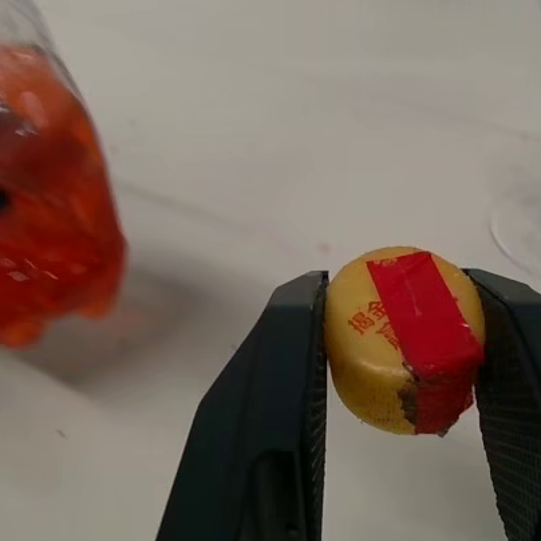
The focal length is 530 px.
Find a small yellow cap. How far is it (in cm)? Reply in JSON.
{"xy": [397, 358], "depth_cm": 7.6}
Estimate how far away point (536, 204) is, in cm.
26.6
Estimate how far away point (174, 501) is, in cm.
5.7
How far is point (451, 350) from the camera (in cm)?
7.7
